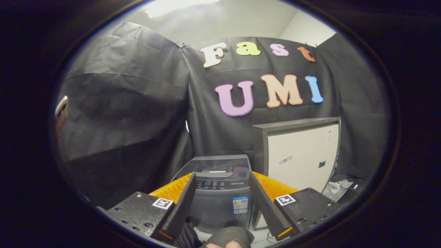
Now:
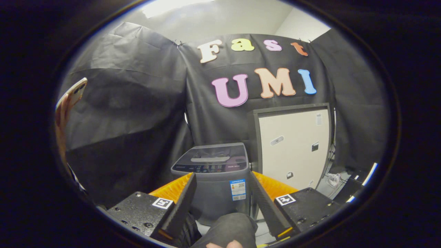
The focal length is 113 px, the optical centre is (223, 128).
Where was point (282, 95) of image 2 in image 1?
[289, 104]
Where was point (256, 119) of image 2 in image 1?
[264, 137]
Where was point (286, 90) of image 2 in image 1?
[293, 99]
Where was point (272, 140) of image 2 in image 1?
[280, 159]
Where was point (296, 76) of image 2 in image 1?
[303, 84]
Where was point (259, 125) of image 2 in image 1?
[268, 144]
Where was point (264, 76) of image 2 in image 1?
[271, 83]
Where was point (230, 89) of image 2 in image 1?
[234, 97]
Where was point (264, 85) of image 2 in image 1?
[270, 93]
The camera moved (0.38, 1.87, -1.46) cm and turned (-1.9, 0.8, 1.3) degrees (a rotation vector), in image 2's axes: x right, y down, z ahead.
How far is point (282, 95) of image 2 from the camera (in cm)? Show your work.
In image 1: (289, 104)
Lens distortion: too large to triangulate
Estimated depth: about 25.5 cm
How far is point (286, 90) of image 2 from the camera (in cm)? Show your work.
In image 1: (293, 99)
Lens distortion: too large to triangulate
Estimated depth: about 25.1 cm
